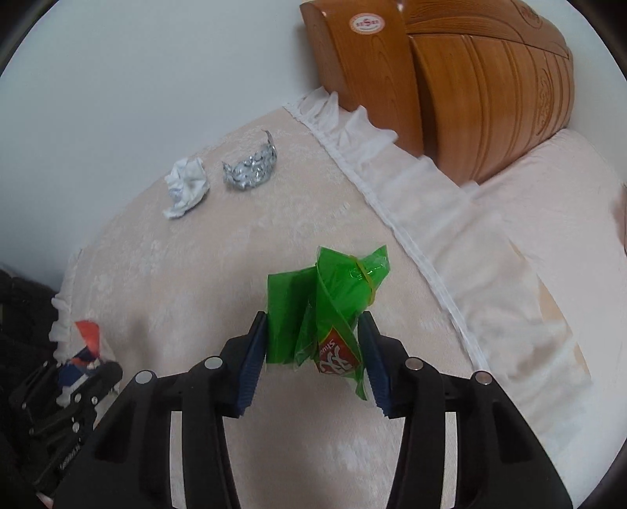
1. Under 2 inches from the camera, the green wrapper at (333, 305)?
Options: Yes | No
No
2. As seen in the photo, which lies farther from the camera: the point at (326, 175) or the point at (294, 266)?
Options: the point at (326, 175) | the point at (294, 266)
the point at (326, 175)
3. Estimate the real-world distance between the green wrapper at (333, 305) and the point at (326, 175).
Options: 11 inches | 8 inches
8 inches
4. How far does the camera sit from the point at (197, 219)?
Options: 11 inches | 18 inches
11 inches
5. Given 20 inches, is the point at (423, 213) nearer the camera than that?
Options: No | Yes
Yes
